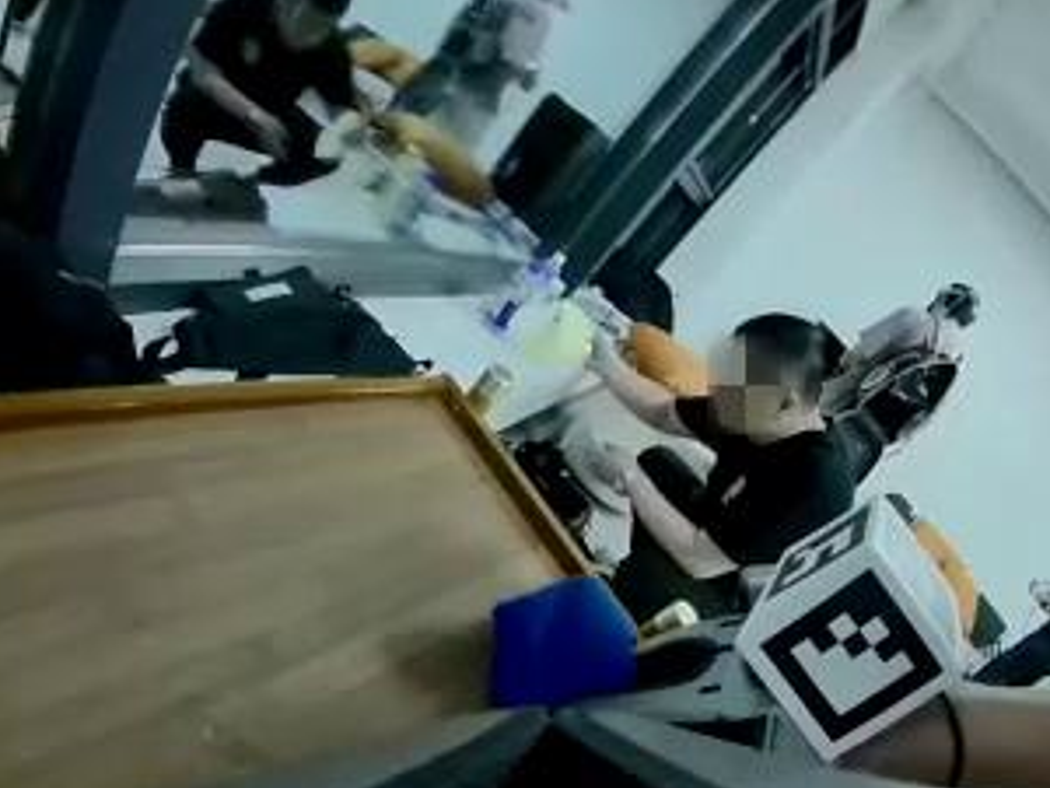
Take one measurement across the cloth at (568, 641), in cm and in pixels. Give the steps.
Physical size ≈ 8.0 cm
Endpoints: (491, 649), (634, 636)
Size in pixels = √((634 - 491)² + (649 - 636)²) = 144 px
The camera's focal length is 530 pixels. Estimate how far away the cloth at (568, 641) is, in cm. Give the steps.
Depth = focal length · physical size / size in pixels = 530 · 8.0 / 144 = 29.4 cm
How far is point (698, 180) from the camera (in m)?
2.095
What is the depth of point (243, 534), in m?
0.243
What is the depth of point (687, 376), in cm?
162.5
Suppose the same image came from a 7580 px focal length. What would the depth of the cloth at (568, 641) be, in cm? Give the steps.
Depth = focal length · physical size / size in pixels = 7580 · 8.0 / 144 = 421.1 cm
